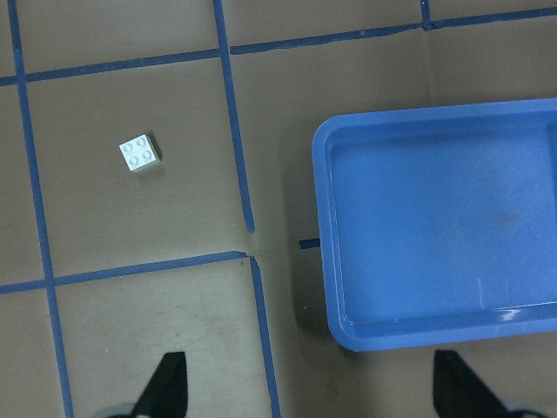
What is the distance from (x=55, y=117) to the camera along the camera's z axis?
0.47 meters

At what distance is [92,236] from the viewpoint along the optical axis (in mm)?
476

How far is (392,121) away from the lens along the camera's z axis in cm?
45.3

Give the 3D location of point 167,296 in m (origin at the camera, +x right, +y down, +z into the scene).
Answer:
(-0.136, 0.105, 0.477)

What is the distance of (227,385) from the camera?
0.48m

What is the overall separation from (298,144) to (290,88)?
0.07 meters

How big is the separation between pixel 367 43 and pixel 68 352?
512 mm

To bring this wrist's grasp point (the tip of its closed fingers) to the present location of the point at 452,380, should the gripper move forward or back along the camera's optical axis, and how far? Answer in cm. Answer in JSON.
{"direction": "back", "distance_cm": 3.1}

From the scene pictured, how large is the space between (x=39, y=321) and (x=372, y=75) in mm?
493

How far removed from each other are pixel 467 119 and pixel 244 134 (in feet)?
0.85

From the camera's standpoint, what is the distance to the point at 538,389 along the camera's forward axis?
489 mm

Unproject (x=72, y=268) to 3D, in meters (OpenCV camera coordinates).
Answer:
(-0.248, 0.071, 0.475)

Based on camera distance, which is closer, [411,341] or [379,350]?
[411,341]

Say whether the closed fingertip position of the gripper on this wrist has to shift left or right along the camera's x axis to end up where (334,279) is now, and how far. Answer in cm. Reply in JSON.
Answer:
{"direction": "right", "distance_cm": 4.7}

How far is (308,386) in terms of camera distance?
0.48 meters

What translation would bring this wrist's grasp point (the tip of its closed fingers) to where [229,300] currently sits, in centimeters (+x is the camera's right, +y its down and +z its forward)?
(-7.5, 5.1, 31.9)

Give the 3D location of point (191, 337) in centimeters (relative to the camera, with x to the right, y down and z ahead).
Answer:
(-10.7, 15.3, 47.8)

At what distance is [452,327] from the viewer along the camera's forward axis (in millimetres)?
456

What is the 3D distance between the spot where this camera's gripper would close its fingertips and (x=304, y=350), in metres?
0.34

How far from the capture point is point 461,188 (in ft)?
1.59

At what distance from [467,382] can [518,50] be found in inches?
19.67

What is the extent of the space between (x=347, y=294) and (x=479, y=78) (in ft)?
1.00

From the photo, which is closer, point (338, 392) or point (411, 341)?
point (411, 341)

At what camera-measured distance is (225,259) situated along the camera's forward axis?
0.48m

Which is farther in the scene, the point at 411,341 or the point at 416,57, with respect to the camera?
the point at 416,57
